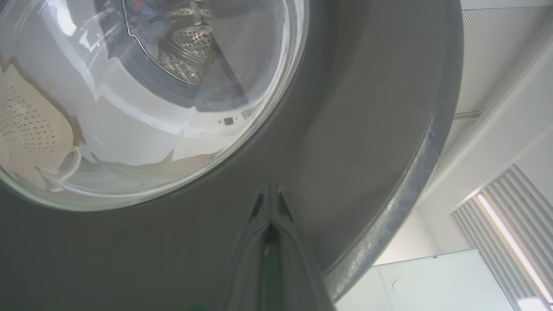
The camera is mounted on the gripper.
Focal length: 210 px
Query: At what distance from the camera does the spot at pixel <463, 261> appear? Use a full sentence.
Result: The depth of the spot at pixel <463, 261> is 131.8 centimetres.
